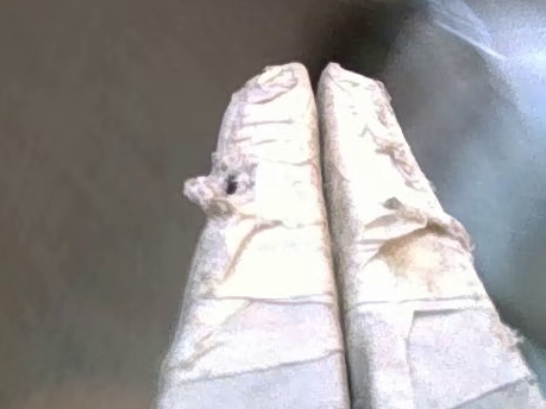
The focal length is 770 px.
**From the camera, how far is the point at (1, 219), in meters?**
In this image, the depth of the point at (1, 219) is roughly 0.596 m.

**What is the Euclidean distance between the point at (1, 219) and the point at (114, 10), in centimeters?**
The actual distance between the point at (1, 219) and the point at (114, 10) is close to 18.6 cm.

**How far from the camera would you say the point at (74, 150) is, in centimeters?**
The range from the camera to the point at (74, 150) is 58.5 cm.

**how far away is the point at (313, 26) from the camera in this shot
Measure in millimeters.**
The point at (313, 26) sits 575 mm from the camera.

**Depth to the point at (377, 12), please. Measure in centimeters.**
In this image, the depth of the point at (377, 12) is roughly 57.7 cm.

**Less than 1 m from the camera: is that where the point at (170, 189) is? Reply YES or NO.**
YES

